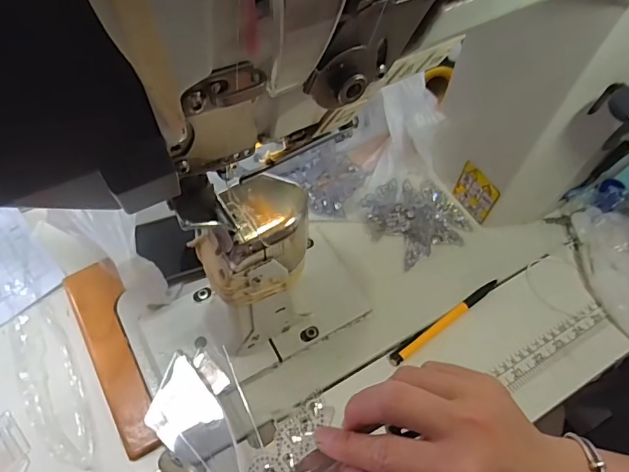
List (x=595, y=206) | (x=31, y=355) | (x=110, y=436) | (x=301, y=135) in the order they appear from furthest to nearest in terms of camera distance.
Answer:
(x=595, y=206)
(x=31, y=355)
(x=110, y=436)
(x=301, y=135)

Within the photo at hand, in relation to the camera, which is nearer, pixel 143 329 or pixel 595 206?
pixel 143 329

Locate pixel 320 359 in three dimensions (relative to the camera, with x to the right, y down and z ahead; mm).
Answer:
(6, 114, 429)

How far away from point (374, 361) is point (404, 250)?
0.387 feet

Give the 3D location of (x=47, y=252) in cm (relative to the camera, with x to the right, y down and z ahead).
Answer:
(-29.8, 1.8, 52.0)

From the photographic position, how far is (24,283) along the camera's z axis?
1.607 ft

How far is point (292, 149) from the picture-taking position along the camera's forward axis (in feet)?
0.793

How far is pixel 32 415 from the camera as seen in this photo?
405 mm

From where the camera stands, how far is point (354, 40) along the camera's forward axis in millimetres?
167

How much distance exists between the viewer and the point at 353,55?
168mm

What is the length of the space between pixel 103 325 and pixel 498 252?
15.95 inches

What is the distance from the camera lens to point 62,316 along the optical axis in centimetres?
46.6

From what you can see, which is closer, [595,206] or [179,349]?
[179,349]

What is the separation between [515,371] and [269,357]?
0.723 feet

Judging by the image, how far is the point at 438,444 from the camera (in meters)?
0.225

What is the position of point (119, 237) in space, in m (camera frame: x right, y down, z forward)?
(-0.162, 0.001, 0.389)

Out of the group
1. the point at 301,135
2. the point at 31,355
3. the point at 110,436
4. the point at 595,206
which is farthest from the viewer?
the point at 595,206

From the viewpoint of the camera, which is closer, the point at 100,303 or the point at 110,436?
the point at 110,436

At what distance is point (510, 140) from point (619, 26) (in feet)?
0.427

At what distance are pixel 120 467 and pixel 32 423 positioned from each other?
0.301ft

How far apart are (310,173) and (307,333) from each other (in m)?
0.183

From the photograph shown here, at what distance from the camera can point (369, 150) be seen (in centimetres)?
54.3

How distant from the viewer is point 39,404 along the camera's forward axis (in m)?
0.410
